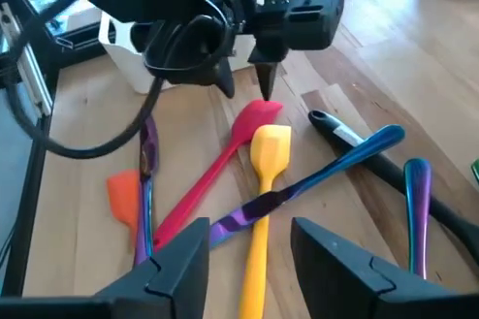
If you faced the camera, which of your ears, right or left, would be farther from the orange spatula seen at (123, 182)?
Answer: Left.
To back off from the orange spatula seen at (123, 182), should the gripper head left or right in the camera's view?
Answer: Right.
